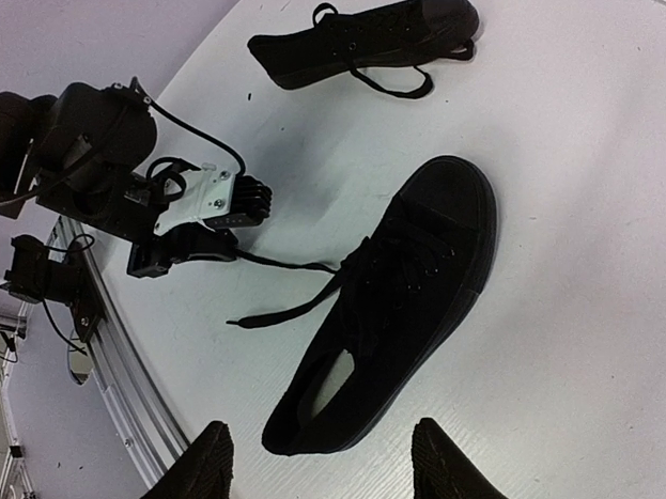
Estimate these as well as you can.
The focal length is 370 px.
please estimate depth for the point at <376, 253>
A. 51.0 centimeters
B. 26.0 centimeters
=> B. 26.0 centimeters
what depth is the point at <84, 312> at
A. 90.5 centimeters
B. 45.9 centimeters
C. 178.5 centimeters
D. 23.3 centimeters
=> B. 45.9 centimeters
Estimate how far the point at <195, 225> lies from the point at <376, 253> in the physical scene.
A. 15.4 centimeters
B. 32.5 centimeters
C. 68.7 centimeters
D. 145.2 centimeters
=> A. 15.4 centimeters
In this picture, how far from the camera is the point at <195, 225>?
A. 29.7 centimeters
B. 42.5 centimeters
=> A. 29.7 centimeters
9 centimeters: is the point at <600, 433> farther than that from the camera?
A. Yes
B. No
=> A. Yes
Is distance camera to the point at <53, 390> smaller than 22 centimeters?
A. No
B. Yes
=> A. No
